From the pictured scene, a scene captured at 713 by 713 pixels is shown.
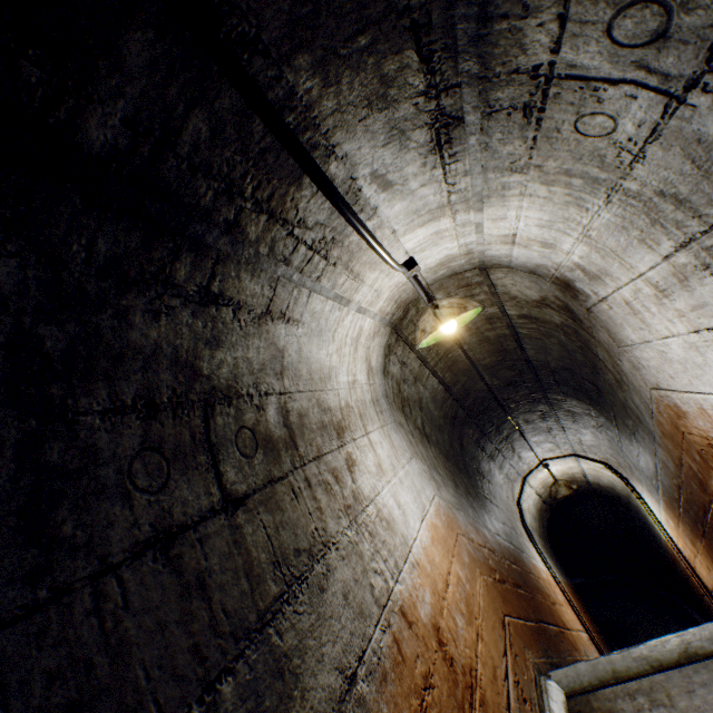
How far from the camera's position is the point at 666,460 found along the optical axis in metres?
3.06

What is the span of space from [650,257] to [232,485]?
1870 millimetres

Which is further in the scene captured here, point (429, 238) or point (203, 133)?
point (429, 238)

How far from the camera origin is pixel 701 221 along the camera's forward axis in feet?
3.75

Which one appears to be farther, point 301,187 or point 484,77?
point 301,187

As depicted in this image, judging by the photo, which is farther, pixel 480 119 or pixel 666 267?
pixel 666 267

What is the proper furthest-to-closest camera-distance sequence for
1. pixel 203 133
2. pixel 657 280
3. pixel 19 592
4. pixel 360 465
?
pixel 360 465 > pixel 657 280 > pixel 203 133 > pixel 19 592

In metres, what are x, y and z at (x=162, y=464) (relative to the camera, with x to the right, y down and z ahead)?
(-0.51, 0.28, 0.94)

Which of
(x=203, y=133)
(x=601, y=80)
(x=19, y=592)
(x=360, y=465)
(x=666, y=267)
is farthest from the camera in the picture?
(x=360, y=465)

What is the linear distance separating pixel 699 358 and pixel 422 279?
1.65 meters

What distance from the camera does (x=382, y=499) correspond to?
204 cm

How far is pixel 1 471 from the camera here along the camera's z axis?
0.64m

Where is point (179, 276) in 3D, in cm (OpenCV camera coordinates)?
(-50, -22, 100)

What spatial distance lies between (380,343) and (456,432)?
1837 mm

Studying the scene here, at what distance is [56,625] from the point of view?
2.09 feet

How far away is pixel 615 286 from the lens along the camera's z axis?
1.96 metres

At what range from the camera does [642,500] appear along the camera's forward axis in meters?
5.09

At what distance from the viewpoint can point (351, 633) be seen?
125 cm

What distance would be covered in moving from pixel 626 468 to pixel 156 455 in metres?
5.82

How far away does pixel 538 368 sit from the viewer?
383 centimetres

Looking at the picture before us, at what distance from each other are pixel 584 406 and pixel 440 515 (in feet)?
8.33

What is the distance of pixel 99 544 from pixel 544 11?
1524mm

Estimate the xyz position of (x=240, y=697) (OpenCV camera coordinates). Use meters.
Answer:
(-0.27, 0.80, 0.83)
